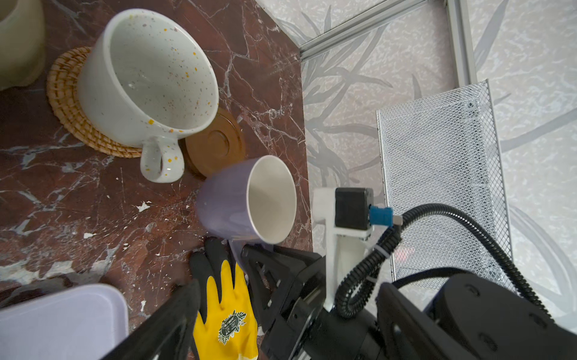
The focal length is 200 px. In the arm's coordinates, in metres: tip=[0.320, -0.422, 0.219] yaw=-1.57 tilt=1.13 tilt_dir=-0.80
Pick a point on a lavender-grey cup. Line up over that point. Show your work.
Lavender-grey cup: pixel (230, 206)
Going straight down, the gripper lands at: (113, 259)
Error right in the picture ≈ 0.047 m
Error up in the picture ≈ 0.048 m
Picture right, in the arm's axes = (cos(yaw), sin(yaw)) = (cos(-1.57), sin(-1.57)) = (0.001, -1.000)
Picture up, in the arm's axes = (-sin(yaw), cos(yaw)) = (1.000, 0.001)
Move = error right * picture right + error up * picture up = 0.047 * (0.001, -1.000) + 0.048 * (1.000, 0.001) = (0.048, -0.047) m
Target = tip + move = (0.320, -0.422) + (0.048, -0.047) = (0.368, -0.469) m
Distance to move = sqrt(0.048^2 + (-0.047)^2) = 0.067 m
Already lined up (within 0.02 m)? 0.067 >= 0.02, so no
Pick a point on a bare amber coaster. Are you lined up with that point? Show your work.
Bare amber coaster: pixel (215, 146)
Going straight down, the gripper lands at: (113, 259)
Error right in the picture ≈ 0.100 m
Error up in the picture ≈ 0.143 m
Picture right, in the arm's axes = (cos(yaw), sin(yaw)) = (cos(-1.57), sin(-1.57)) = (0.001, -1.000)
Picture up, in the arm's axes = (-sin(yaw), cos(yaw)) = (1.000, 0.001)
Move = error right * picture right + error up * picture up = 0.100 * (0.001, -1.000) + 0.143 * (1.000, 0.001) = (0.143, -0.100) m
Target = tip + move = (0.320, -0.422) + (0.143, -0.100) = (0.463, -0.522) m
Distance to move = sqrt(0.143^2 + (-0.100)^2) = 0.174 m
Lined up (within 0.02 m)? 0.174 >= 0.02, so no
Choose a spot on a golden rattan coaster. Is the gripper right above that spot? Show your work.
Golden rattan coaster: pixel (65, 102)
Going straight down, the gripper lands at: (113, 259)
Error right in the picture ≈ -0.057 m
Error up in the picture ≈ 0.133 m
Picture right, in the arm's axes = (cos(yaw), sin(yaw)) = (cos(-1.57), sin(-1.57)) = (0.001, -1.000)
Picture up, in the arm's axes = (-sin(yaw), cos(yaw)) = (1.000, 0.001)
Move = error right * picture right + error up * picture up = -0.057 * (0.001, -1.000) + 0.133 * (1.000, 0.001) = (0.133, 0.057) m
Target = tip + move = (0.320, -0.422) + (0.133, 0.057) = (0.453, -0.365) m
Distance to move = sqrt(0.133^2 + 0.057^2) = 0.145 m
Lined up (within 0.02 m)? 0.145 >= 0.02, so no
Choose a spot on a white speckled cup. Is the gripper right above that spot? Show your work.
White speckled cup: pixel (146, 78)
Going straight down, the gripper lands at: (113, 259)
Error right in the picture ≈ -0.004 m
Error up in the picture ≈ 0.184 m
Picture right, in the arm's axes = (cos(yaw), sin(yaw)) = (cos(-1.57), sin(-1.57)) = (0.001, -1.000)
Picture up, in the arm's axes = (-sin(yaw), cos(yaw)) = (1.000, 0.001)
Move = error right * picture right + error up * picture up = -0.004 * (0.001, -1.000) + 0.184 * (1.000, 0.001) = (0.184, 0.004) m
Target = tip + move = (0.320, -0.422) + (0.184, 0.004) = (0.504, -0.418) m
Distance to move = sqrt(0.184^2 + 0.004^2) = 0.184 m
Lined up (within 0.02 m)? 0.184 >= 0.02, so no
